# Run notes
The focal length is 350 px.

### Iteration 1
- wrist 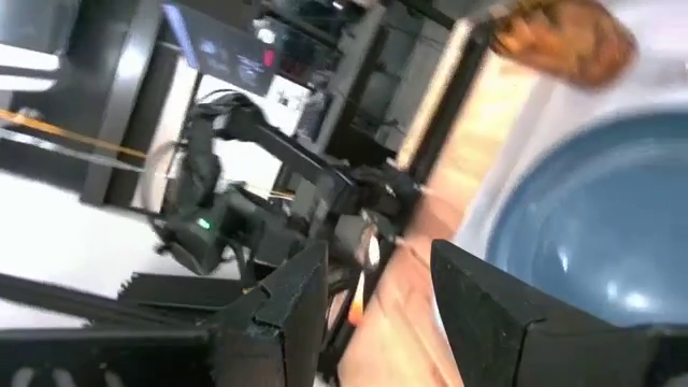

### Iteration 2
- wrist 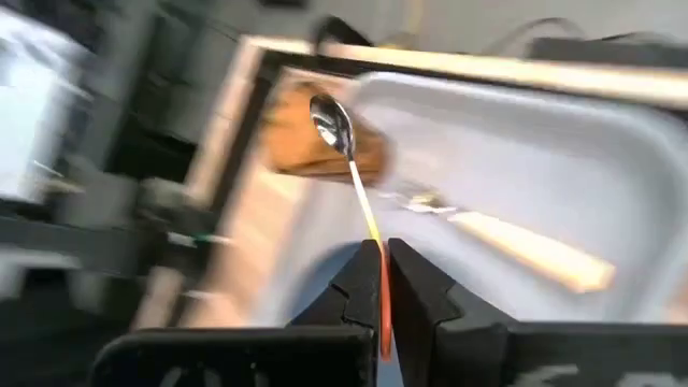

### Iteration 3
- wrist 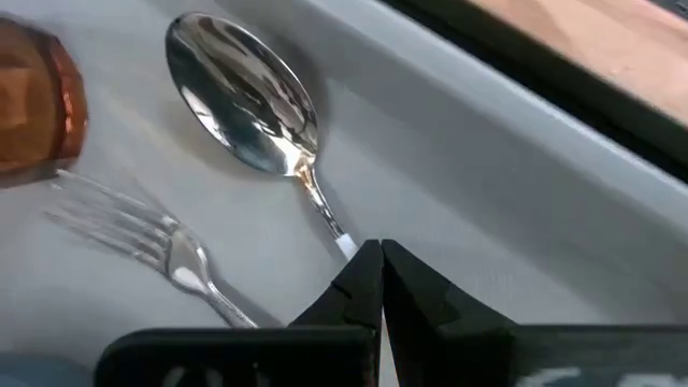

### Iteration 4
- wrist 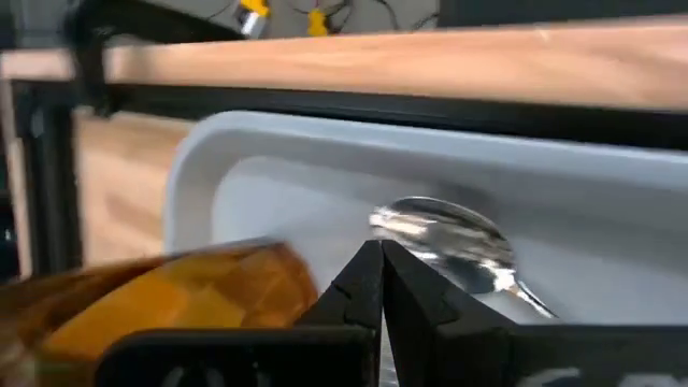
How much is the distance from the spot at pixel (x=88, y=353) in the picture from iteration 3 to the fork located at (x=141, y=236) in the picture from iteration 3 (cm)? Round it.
7

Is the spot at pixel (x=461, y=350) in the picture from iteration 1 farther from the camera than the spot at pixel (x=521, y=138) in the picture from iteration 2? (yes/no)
no

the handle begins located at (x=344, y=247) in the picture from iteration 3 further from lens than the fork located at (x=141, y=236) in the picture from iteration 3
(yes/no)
no

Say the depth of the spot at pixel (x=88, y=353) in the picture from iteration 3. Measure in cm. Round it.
16

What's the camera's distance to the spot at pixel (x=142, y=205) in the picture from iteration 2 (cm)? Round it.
90

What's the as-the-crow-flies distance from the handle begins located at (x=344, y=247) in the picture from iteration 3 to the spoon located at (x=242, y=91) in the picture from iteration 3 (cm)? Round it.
6

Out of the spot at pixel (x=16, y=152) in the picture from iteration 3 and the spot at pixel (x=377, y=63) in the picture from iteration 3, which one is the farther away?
spot at pixel (x=16, y=152) in the picture from iteration 3

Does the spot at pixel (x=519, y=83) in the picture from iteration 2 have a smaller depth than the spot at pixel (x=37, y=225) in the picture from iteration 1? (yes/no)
yes

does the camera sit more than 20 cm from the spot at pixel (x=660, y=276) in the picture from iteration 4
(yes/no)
no

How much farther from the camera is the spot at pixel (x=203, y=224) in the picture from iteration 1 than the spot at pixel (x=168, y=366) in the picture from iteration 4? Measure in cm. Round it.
35

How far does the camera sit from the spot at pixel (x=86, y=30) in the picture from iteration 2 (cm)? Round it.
107

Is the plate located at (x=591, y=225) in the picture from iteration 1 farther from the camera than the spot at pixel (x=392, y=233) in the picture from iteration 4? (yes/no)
yes

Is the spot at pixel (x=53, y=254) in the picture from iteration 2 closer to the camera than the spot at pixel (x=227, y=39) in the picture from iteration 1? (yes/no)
yes

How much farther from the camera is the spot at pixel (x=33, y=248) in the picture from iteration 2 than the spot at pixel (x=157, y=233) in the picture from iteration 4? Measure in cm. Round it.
24

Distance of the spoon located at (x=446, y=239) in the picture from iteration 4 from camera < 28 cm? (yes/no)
yes

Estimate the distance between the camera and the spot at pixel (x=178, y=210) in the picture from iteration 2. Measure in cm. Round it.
68

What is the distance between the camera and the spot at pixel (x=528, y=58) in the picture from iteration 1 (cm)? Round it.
34

